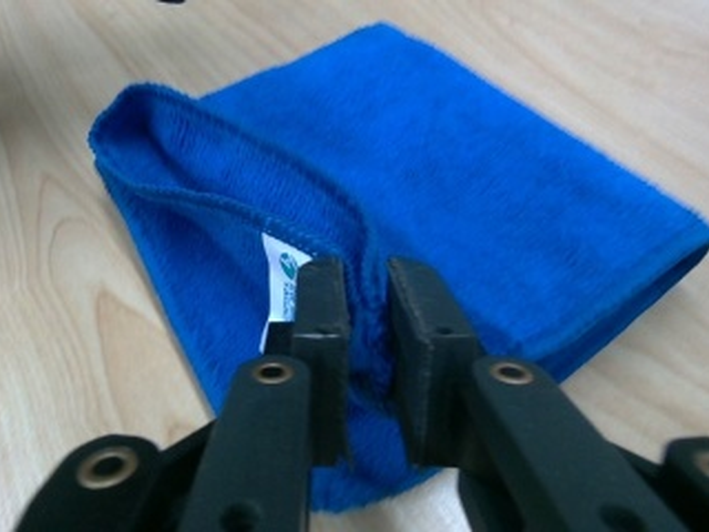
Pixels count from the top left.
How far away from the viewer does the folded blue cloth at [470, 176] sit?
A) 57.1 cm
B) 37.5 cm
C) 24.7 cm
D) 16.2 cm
D) 16.2 cm
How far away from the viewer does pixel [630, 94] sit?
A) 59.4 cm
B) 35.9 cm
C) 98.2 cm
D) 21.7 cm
D) 21.7 cm
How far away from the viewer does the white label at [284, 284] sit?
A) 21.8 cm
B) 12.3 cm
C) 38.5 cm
B) 12.3 cm
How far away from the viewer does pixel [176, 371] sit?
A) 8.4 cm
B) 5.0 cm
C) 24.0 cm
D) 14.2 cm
D) 14.2 cm
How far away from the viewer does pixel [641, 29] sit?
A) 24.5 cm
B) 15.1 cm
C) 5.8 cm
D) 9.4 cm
A) 24.5 cm
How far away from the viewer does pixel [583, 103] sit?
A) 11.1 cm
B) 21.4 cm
B) 21.4 cm
